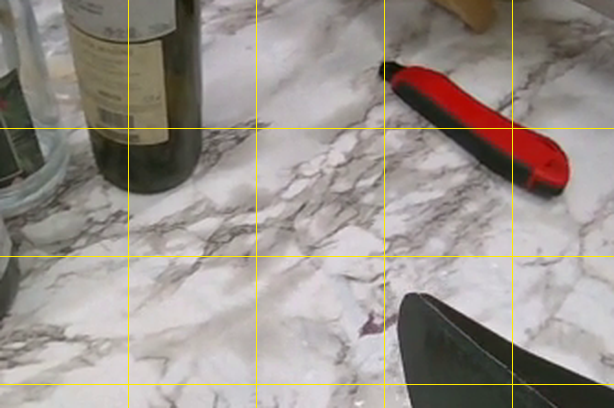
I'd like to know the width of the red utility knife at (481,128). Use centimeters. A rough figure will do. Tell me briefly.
My estimate is 3 centimeters.

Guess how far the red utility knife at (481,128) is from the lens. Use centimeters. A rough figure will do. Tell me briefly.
About 48 centimeters from the camera.

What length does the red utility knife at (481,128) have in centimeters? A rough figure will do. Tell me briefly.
It comes to about 16 centimeters.

